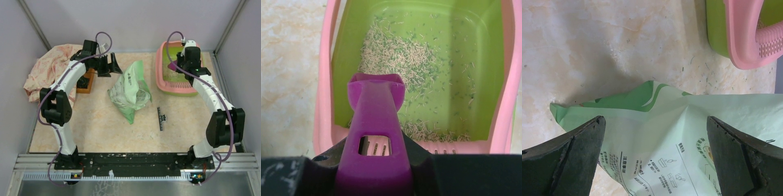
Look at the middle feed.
How far do you reckon the pink-rimmed green plastic box at x=323, y=81 is from the purple scoop at x=375, y=118?
Approximately 16.0 centimetres

Need to know if the pink-rimmed green plastic box at x=323, y=81 is further from the camera than the purple scoop at x=375, y=118. Return a boolean.
True

Tell me the distance from the camera to the surface at x=427, y=27.
Approximately 36.4 centimetres

